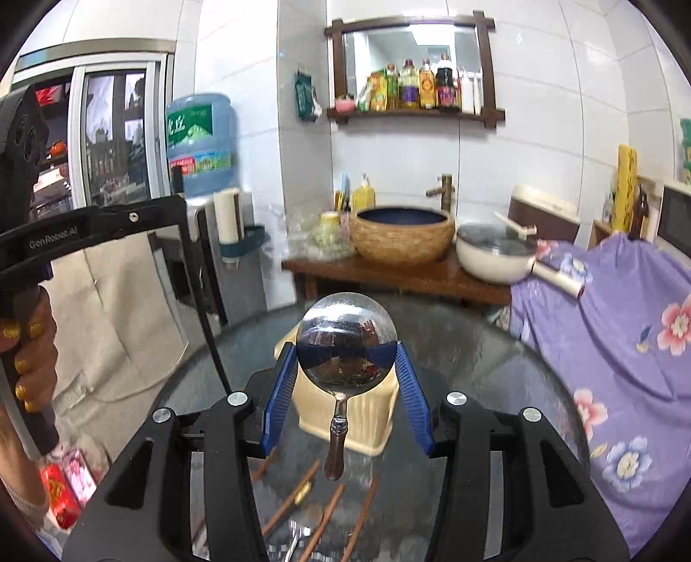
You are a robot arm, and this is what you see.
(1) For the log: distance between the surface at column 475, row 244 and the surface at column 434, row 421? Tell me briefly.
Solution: The surface at column 475, row 244 and the surface at column 434, row 421 are 74.0 centimeters apart.
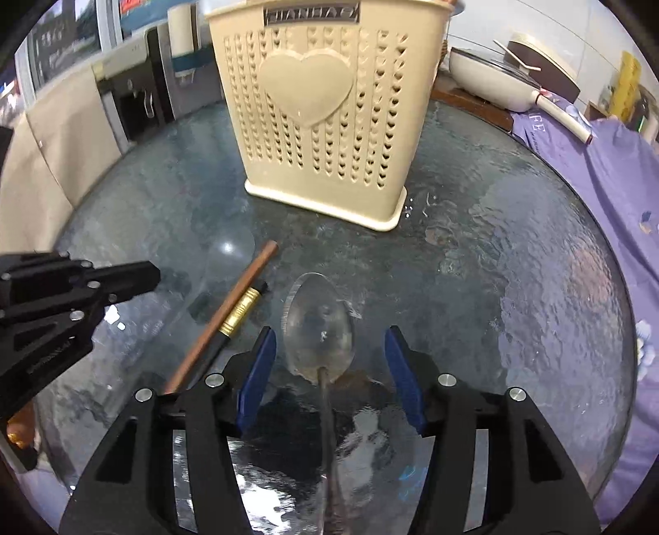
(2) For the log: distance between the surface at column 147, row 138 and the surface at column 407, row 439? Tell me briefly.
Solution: The surface at column 147, row 138 and the surface at column 407, row 439 are 51.8 centimeters apart.
